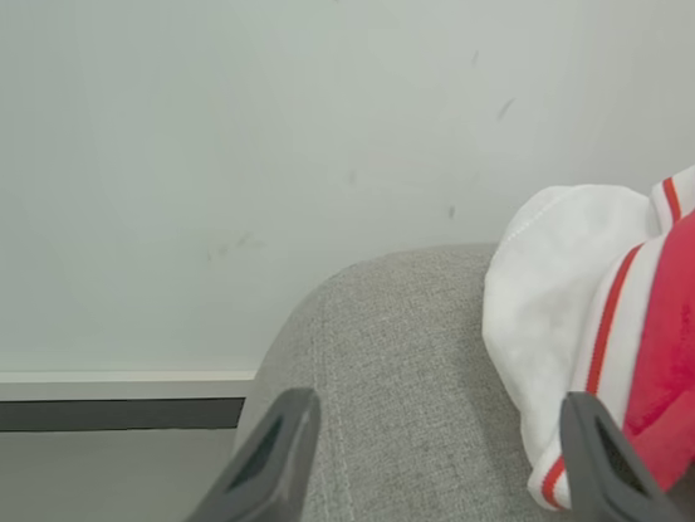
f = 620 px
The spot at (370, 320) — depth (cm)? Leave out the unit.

25.5

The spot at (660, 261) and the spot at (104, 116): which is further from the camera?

spot at (104, 116)

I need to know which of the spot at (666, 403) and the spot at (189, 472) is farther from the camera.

spot at (189, 472)

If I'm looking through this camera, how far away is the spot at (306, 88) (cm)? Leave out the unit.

49.9

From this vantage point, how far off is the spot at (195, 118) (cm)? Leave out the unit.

50.4

